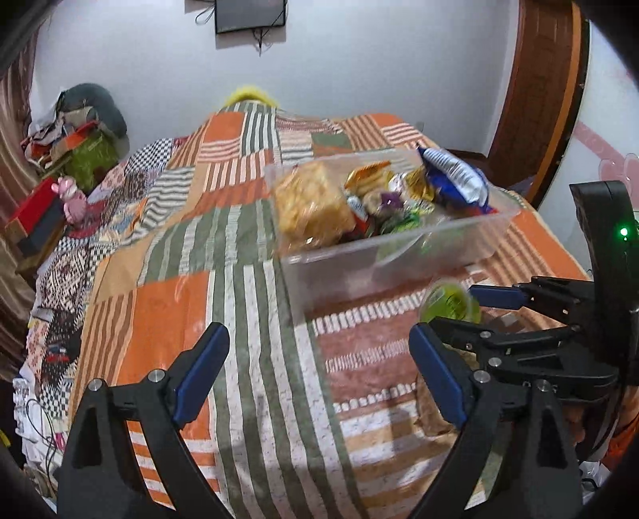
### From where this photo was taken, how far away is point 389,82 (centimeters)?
approximately 132.0 cm

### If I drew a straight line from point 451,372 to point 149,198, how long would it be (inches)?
approximately 23.1 in

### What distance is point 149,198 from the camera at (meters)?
approximately 0.436 m

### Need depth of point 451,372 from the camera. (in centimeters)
approximately 6.9 cm

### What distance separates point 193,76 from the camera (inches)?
approximately 39.9 in

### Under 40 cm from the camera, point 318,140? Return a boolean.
false

